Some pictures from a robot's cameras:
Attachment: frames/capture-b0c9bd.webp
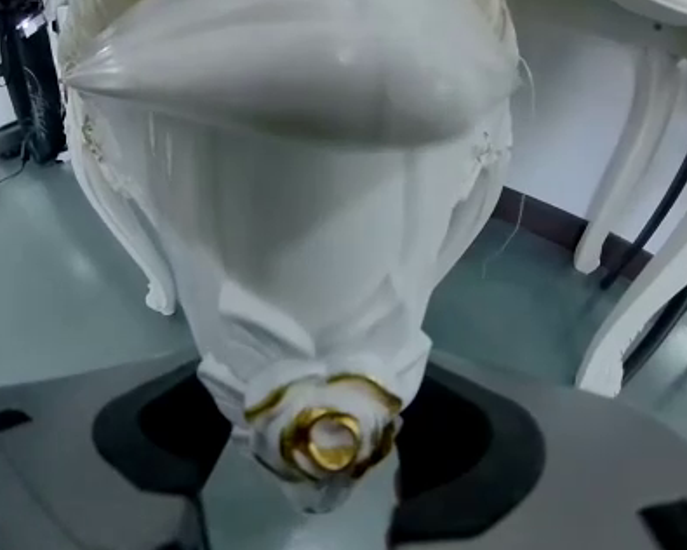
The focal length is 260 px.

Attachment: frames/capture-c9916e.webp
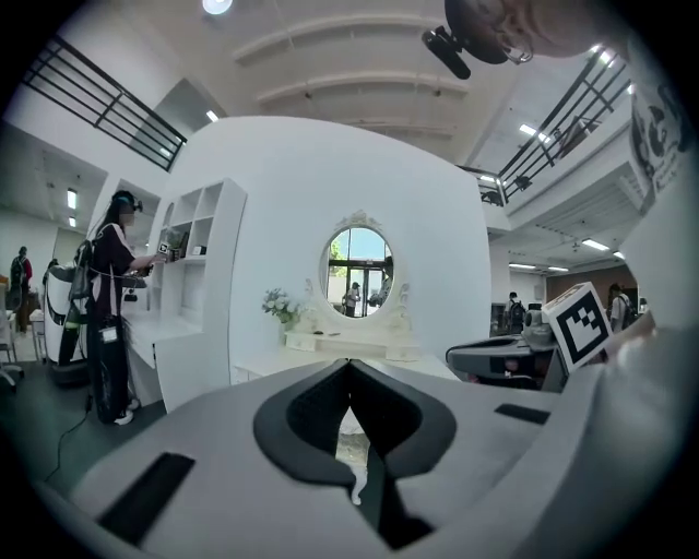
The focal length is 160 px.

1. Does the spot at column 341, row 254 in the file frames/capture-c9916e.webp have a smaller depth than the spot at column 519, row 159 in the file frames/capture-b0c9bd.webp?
No.
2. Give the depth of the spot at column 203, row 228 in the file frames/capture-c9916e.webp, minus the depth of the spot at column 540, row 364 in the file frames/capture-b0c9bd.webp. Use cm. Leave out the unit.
56.7
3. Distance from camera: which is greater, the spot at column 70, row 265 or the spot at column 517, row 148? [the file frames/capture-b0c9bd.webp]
spot at column 517, row 148
